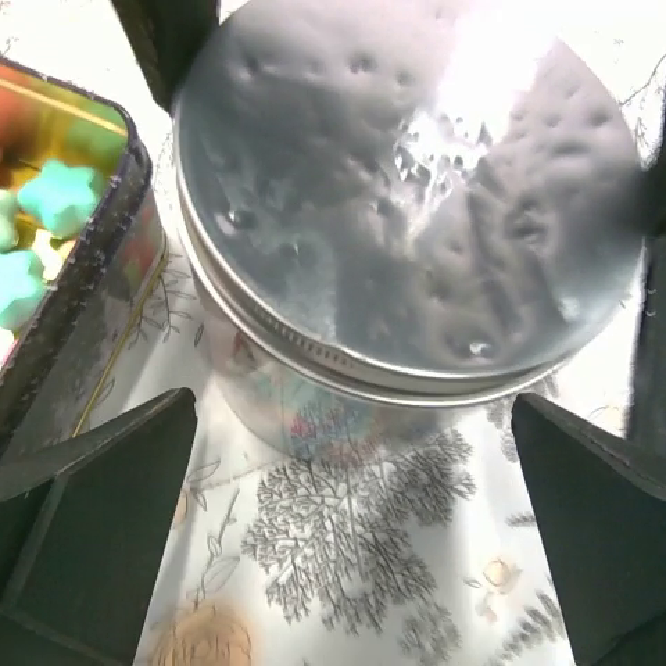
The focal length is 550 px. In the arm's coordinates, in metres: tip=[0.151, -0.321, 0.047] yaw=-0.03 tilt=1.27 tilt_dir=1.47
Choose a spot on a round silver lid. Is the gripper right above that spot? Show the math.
Round silver lid: pixel (411, 174)
Spot straight below the gripper: (353, 403)
Error right in the image ≈ -0.008 m, ignoring height (the point only appears right of the landing spot because of the viewpoint)
Error up in the image ≈ 0.020 m
Image right, in the arm's axes = (cos(yaw), sin(yaw)) = (cos(-0.03), sin(-0.03)) = (1.000, -0.030)
Image up, in the arm's axes = (-sin(yaw), cos(yaw)) = (0.030, 1.000)
Move = error right · image right + error up · image up = -0.008 · (1.000, -0.030) + 0.020 · (0.030, 1.000) = (-0.007, 0.020) m
Target = tip + move = (0.151, -0.321) + (-0.007, 0.020) = (0.144, -0.301) m
Length of the move = √((-0.007)² + 0.020²) = 0.021 m
Lined up (within 0.02 m)? 0.021 ≥ 0.02, so no
